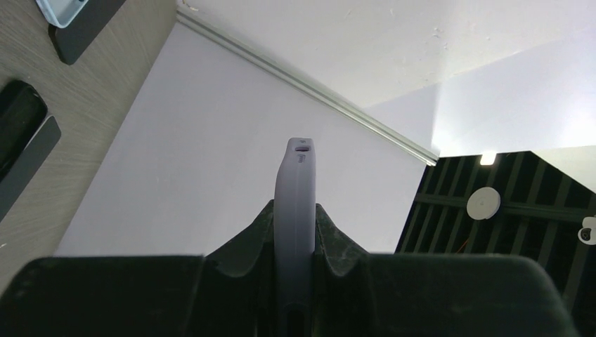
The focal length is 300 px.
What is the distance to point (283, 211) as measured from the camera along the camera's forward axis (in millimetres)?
92

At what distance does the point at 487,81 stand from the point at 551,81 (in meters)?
0.099

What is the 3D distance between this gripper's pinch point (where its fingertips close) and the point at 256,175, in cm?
74.9

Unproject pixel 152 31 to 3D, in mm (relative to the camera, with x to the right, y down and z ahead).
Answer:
(-310, -294, 641)

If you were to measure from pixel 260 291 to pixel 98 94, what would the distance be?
0.581 meters

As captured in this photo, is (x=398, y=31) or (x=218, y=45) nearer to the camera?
(x=398, y=31)

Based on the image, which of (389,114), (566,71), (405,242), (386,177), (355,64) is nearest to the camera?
(566,71)

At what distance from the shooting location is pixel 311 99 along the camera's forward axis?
3.102ft

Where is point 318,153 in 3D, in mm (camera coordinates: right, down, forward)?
(63, -50, 954)

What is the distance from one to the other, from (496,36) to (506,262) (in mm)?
581

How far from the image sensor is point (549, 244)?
169.7 cm

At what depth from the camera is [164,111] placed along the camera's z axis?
2.627 feet

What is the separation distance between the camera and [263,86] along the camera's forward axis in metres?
0.895

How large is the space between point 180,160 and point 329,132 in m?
0.451

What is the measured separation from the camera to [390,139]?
1025 millimetres

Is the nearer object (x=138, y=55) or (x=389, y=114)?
(x=138, y=55)

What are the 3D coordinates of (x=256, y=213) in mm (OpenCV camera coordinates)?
(-122, 128, 889)

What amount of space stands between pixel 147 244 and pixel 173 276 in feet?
2.846

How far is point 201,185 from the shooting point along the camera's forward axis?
835mm

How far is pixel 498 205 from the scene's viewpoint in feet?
6.478

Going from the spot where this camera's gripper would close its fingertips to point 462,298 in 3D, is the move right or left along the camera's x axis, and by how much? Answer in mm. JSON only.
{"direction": "right", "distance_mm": 20}

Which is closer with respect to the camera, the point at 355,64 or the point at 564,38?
the point at 564,38

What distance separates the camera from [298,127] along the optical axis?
0.932 metres

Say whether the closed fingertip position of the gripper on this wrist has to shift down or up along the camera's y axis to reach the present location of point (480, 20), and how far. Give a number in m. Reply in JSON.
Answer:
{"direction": "up", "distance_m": 0.247}

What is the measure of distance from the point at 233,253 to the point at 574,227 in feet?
7.193

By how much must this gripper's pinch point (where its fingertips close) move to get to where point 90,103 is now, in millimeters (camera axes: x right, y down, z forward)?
(-343, -128, 352)

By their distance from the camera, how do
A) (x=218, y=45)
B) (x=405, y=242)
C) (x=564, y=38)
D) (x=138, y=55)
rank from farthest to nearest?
(x=405, y=242), (x=218, y=45), (x=138, y=55), (x=564, y=38)
